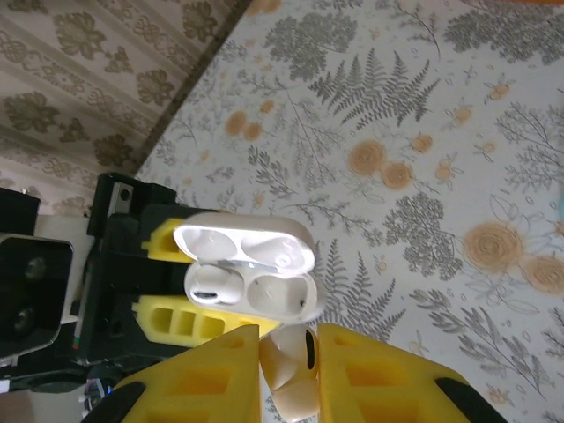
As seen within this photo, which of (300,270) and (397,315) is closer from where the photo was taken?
(300,270)

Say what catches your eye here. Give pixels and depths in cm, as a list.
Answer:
- open case [251,285]: 14.0 cm

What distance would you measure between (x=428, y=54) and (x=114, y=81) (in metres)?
0.494

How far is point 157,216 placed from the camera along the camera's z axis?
0.161 meters

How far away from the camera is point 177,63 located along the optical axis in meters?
0.625

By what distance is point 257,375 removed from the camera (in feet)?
0.223

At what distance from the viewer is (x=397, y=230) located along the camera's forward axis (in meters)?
0.325

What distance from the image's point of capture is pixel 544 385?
9.33 inches

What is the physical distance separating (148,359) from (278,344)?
0.358 ft

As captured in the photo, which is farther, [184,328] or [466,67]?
[466,67]

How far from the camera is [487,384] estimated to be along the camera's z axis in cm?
25.4

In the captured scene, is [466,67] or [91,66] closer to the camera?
[466,67]

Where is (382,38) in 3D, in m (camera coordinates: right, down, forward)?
(0.114, -0.203, 0.400)

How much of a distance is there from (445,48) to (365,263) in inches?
9.32

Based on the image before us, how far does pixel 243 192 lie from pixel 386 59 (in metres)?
0.232

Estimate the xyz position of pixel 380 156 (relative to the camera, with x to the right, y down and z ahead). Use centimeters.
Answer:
(9.9, -5.7, 35.7)

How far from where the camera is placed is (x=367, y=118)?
379 millimetres

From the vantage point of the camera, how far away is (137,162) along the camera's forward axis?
677 mm
